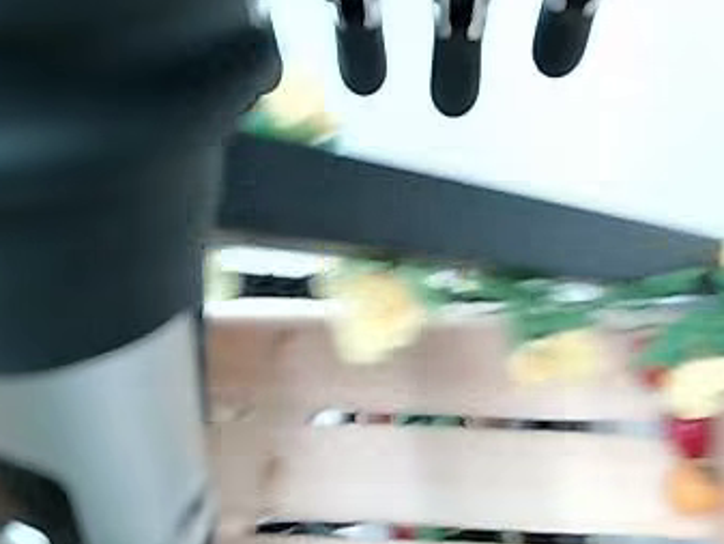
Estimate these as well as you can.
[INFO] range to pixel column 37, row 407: 0.073 m
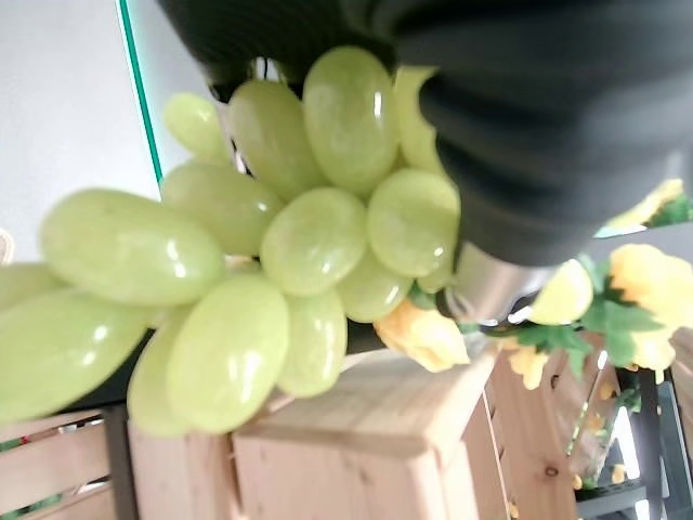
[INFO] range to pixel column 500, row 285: 0.074 m
